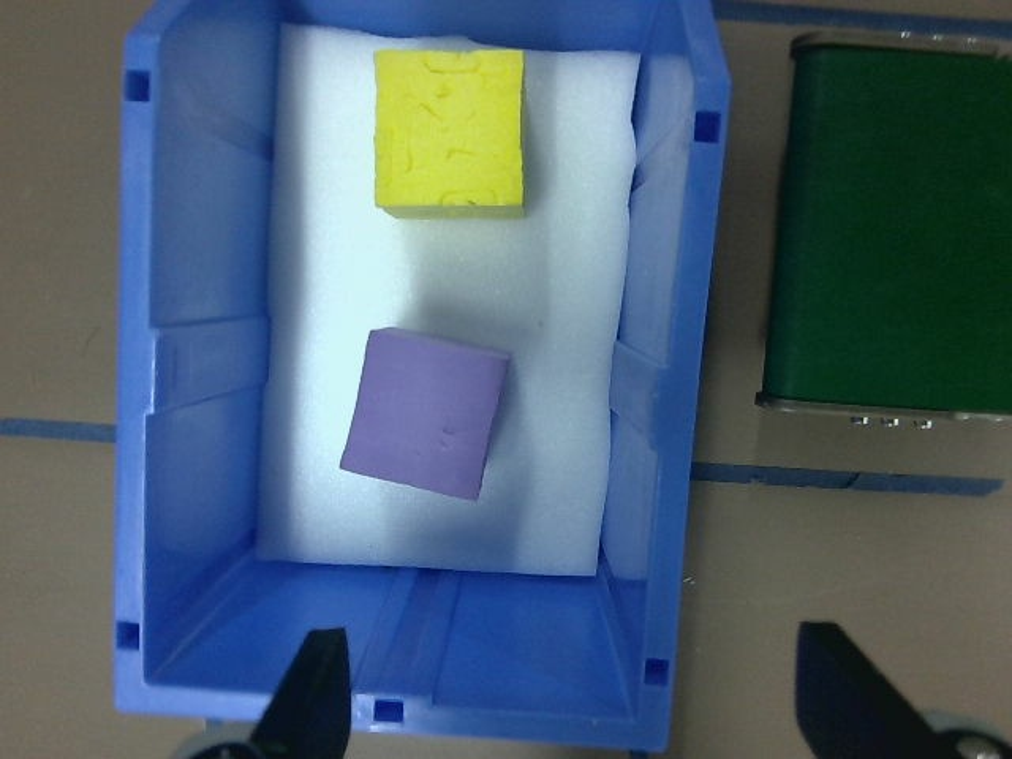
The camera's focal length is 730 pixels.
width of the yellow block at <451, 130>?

5.8 centimetres.

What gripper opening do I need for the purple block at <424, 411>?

5.5 centimetres.

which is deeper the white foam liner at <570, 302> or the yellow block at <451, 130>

The white foam liner.

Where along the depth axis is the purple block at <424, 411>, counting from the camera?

29.8 centimetres.

